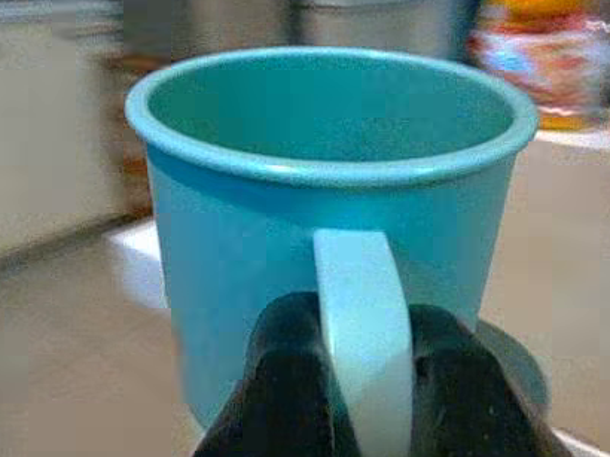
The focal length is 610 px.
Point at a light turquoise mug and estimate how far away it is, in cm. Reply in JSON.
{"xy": [338, 173], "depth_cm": 9.4}
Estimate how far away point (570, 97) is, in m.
0.487
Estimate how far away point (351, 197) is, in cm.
9.7
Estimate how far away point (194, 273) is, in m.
0.124
